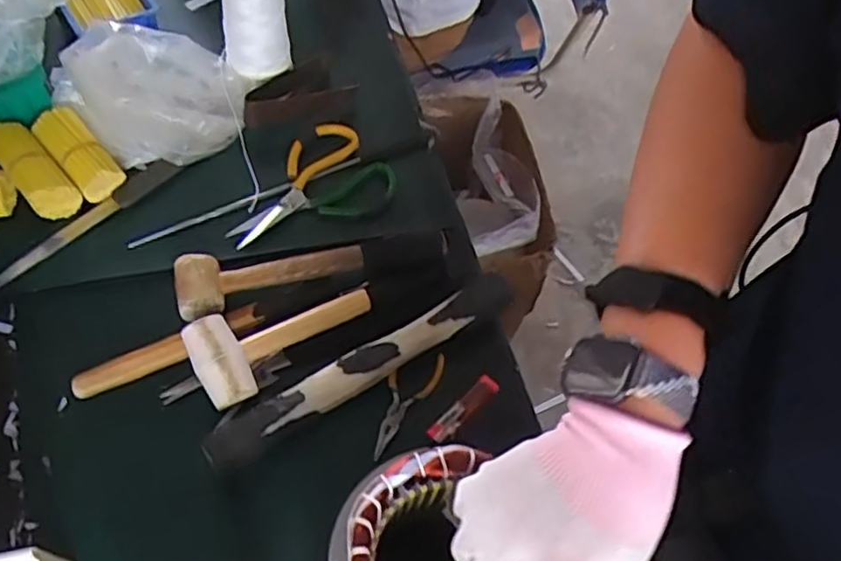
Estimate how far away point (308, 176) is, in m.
0.71
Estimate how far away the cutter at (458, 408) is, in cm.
62.6
